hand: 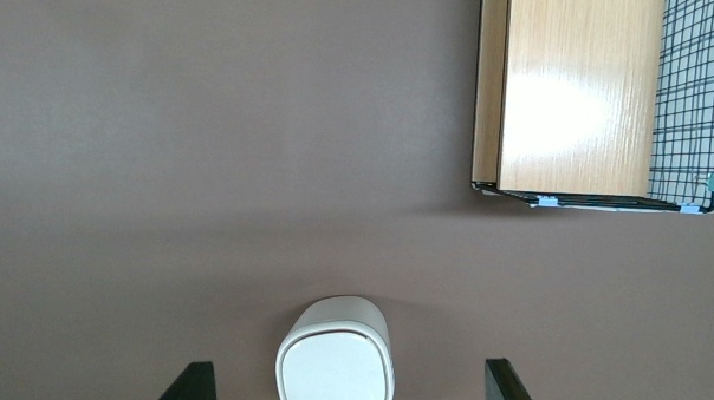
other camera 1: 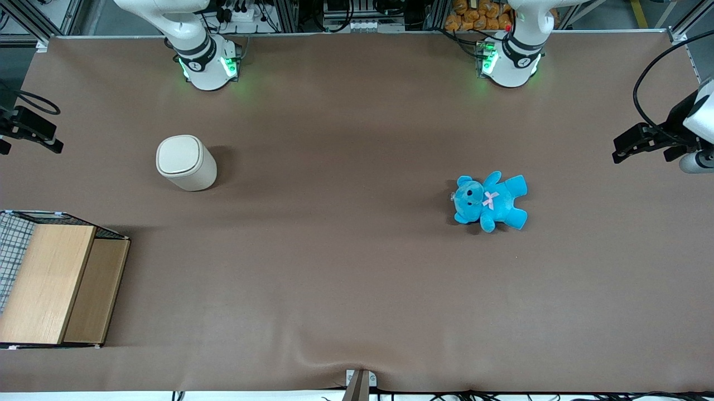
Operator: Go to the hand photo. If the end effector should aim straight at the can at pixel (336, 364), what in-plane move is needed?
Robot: left by 46 mm, down by 181 mm
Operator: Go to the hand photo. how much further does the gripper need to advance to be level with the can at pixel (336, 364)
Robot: 343 mm
